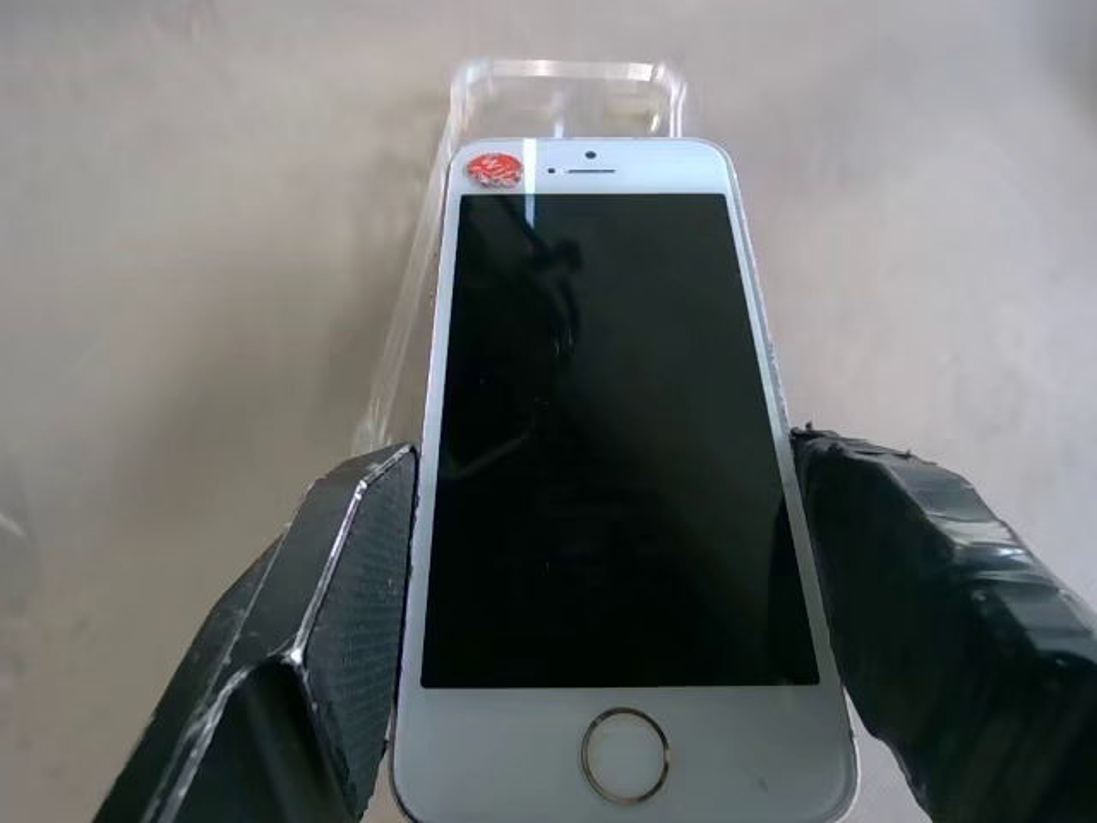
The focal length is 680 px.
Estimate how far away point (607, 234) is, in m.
0.127
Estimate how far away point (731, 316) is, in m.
0.116
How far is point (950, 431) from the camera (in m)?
0.148
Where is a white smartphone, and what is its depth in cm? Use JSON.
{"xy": [619, 660], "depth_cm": 8.5}
